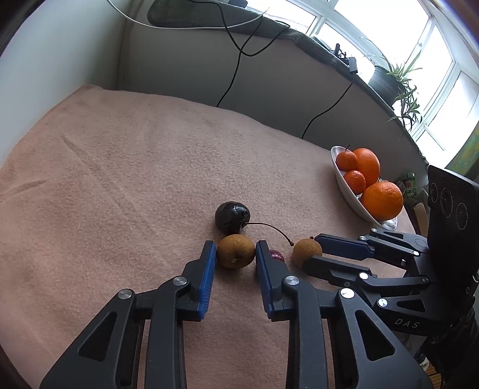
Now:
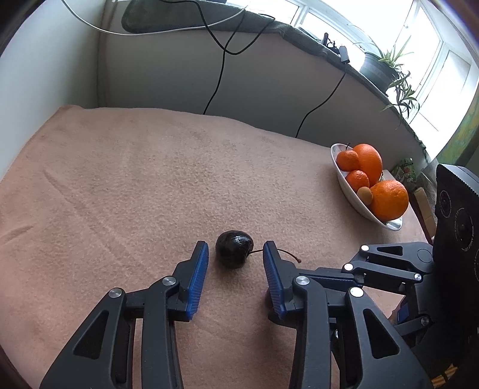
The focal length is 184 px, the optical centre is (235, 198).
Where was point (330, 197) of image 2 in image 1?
[327, 192]
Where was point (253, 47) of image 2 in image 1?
[267, 50]
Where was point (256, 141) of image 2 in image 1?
[262, 134]
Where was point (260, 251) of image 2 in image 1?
[256, 225]
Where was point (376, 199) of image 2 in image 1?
[371, 198]
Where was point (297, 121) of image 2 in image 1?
[303, 124]
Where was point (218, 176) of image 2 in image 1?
[224, 158]
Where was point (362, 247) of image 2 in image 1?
moved
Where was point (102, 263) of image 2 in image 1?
[109, 216]
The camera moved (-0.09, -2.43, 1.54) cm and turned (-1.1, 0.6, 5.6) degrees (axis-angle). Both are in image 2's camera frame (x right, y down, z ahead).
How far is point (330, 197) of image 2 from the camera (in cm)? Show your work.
Same point in image 1: (327, 192)
Lens distortion: too large to triangulate
Depth ≈ 22.6 cm
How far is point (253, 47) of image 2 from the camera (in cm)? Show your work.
Same point in image 1: (267, 50)
Lens distortion: too large to triangulate
Depth ≈ 27.0 cm
